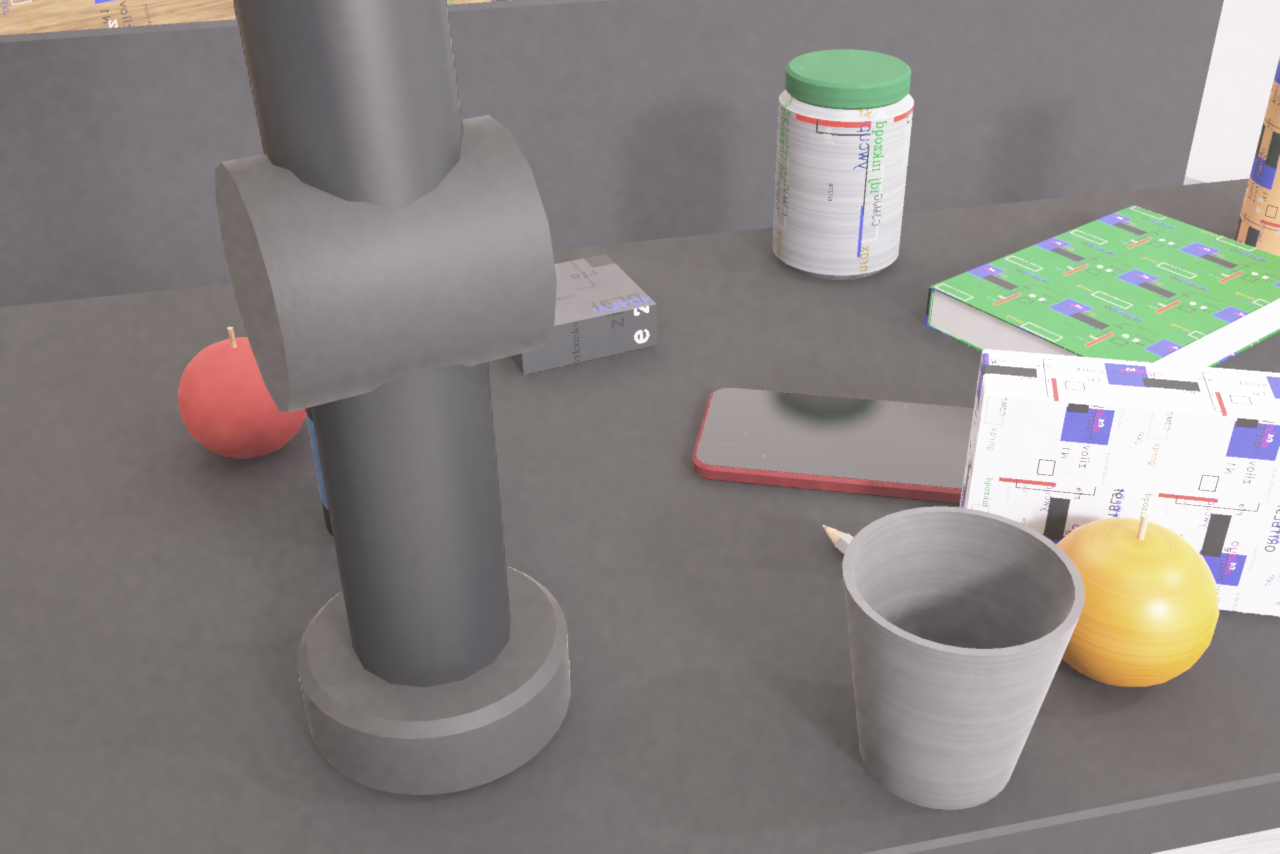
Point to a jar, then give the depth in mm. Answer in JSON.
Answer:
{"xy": [841, 163], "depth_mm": 749}

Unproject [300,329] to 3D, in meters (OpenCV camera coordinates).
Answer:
(-0.092, -0.026, 0.350)

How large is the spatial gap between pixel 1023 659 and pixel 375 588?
207 mm

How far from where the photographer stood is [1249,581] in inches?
20.39

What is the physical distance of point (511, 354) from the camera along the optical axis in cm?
40.1

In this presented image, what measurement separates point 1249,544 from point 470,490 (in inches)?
12.21

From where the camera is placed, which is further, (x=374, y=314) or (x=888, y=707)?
(x=888, y=707)

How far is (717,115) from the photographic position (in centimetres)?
102.5

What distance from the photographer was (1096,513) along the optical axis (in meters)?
0.516

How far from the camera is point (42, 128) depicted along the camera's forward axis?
920 millimetres

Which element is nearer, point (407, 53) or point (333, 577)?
point (407, 53)

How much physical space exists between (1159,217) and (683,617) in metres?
0.463

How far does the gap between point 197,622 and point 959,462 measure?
1.138 feet

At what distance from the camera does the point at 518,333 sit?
387mm

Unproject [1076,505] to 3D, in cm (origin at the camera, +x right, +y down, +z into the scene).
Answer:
(17.4, 3.1, 51.6)

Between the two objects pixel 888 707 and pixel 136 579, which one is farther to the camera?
pixel 136 579

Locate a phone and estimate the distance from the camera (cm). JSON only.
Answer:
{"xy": [834, 444], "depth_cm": 62.3}

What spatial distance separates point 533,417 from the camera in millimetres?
663

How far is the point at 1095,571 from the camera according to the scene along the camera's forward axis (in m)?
0.467
